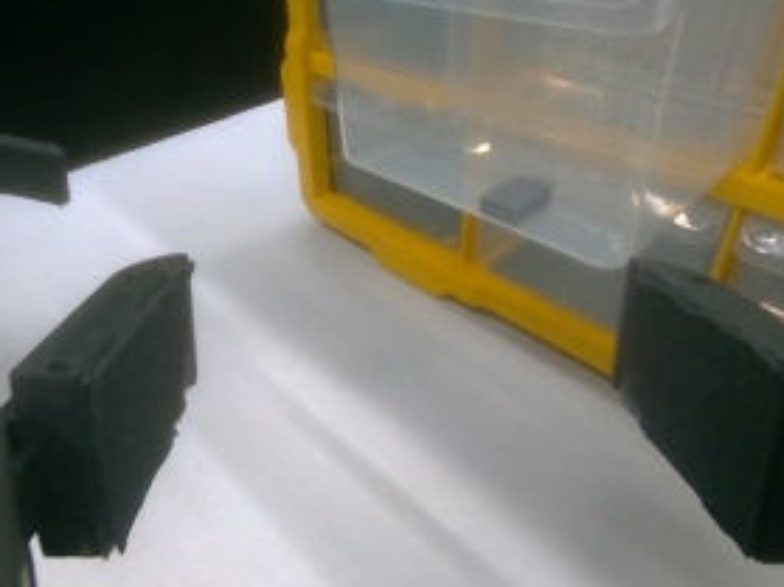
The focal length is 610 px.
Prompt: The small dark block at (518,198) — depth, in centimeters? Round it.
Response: 19 cm

